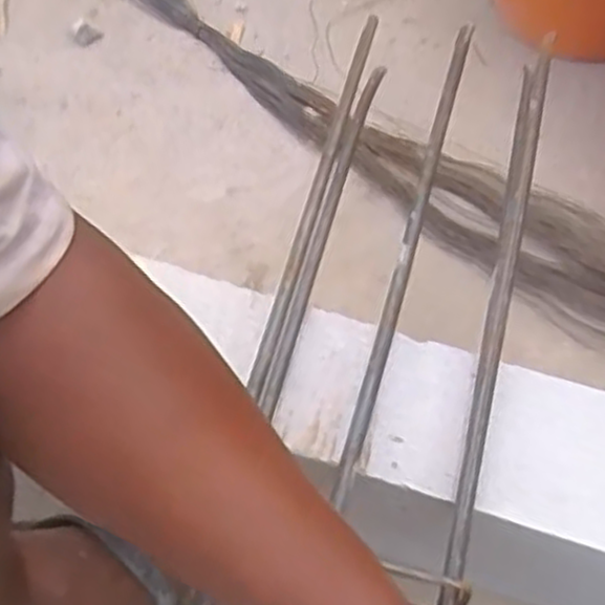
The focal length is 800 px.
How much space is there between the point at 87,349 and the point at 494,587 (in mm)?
487

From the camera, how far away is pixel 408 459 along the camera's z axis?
513 millimetres

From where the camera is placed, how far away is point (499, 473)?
506mm

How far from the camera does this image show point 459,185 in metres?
0.870

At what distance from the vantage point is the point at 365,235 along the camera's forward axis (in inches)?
33.96

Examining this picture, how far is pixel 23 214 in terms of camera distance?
29.2 cm

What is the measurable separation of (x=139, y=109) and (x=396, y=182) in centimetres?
33.3

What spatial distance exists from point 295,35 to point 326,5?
0.056 m

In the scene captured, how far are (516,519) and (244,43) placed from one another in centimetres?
75.6

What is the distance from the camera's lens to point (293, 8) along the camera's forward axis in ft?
3.491

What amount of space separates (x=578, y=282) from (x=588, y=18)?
32.8 cm

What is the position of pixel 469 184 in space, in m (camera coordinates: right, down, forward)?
(0.185, -0.132, 0.869)

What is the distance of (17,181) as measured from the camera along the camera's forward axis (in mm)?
294

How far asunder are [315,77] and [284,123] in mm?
88

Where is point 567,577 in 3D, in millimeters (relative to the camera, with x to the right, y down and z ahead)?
(190, 195, 576)

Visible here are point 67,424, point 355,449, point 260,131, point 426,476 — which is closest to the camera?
point 67,424

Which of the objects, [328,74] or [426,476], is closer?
[426,476]

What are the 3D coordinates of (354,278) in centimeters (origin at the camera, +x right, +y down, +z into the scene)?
(5.5, -2.6, 82.8)

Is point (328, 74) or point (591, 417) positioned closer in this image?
point (591, 417)

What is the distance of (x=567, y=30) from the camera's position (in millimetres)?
936

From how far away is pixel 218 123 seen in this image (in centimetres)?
95.1

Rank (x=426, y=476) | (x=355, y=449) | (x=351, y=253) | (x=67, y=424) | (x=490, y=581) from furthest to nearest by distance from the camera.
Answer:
(x=351, y=253) > (x=490, y=581) > (x=426, y=476) > (x=355, y=449) > (x=67, y=424)

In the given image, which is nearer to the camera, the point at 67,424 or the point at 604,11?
the point at 67,424
